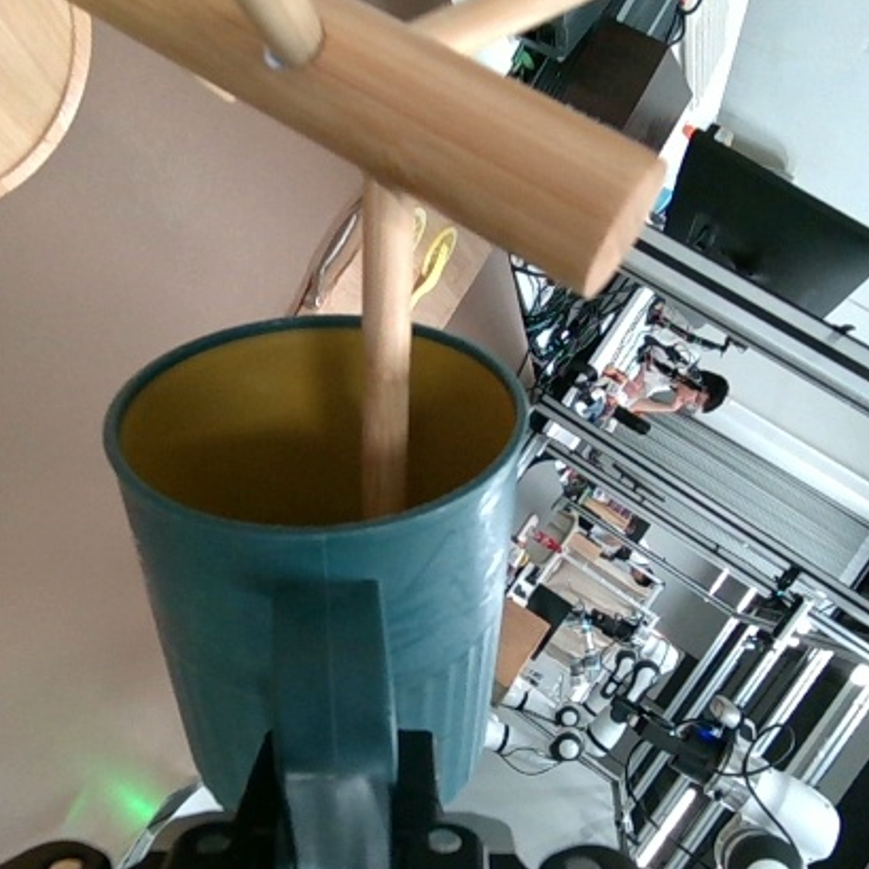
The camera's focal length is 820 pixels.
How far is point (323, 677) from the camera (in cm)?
12.2
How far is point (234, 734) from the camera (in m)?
0.159
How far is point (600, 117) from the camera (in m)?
0.755
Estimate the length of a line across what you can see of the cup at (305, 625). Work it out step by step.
True size ≈ 6.6 cm
Endpoints: (152, 607), (495, 648)
Size in the image = sqrt((495 - 152)^2 + (648 - 607)^2) = 345 px
